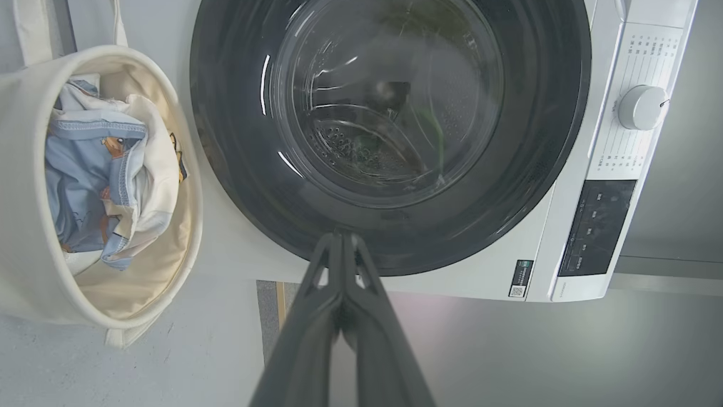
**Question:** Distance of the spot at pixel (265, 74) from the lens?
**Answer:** 466 mm

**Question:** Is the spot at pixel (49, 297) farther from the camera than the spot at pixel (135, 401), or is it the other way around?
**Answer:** the spot at pixel (135, 401)

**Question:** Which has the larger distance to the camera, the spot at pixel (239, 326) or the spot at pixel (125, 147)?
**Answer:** the spot at pixel (239, 326)

